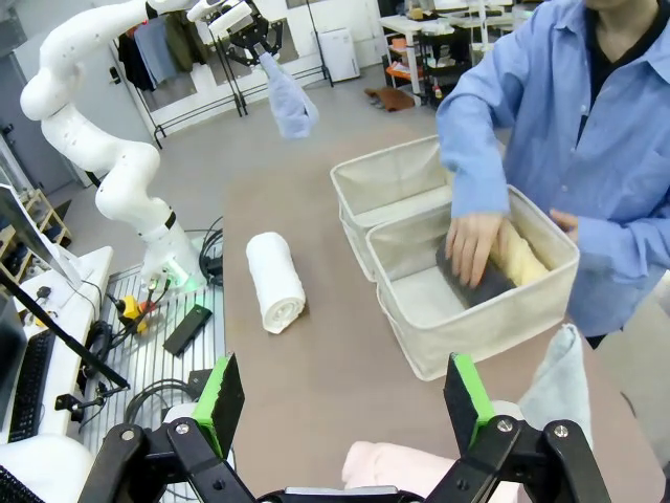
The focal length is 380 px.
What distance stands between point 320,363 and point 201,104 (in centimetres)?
417.1

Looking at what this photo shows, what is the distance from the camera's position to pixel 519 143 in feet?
2.051

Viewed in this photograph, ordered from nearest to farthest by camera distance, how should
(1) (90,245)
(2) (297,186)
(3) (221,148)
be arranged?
1. (2) (297,186)
2. (1) (90,245)
3. (3) (221,148)

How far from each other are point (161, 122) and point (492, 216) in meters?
4.378

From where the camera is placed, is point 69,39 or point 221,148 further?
point 221,148

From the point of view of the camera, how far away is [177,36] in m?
3.241

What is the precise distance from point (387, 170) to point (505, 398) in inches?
20.54

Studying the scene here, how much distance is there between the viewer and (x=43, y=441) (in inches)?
12.70

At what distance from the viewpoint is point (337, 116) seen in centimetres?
331.7

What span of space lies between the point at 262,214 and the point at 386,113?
2.581 m

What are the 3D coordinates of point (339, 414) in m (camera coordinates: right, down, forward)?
(0.006, 0.236, 0.552)

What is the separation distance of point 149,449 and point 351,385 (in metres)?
0.521

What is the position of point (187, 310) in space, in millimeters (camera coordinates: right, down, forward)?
(-405, 137, 980)

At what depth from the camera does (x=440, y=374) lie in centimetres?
55.1

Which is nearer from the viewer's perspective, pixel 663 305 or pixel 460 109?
pixel 460 109

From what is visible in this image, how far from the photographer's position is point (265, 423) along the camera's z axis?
56.6 centimetres

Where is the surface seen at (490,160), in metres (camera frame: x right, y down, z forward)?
(0.236, -0.152, 0.534)

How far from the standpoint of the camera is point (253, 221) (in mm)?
943

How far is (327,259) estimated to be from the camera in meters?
0.789

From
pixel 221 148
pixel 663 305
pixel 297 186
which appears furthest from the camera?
pixel 221 148

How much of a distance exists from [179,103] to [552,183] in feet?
14.020

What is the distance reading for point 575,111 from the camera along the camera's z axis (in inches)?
19.03
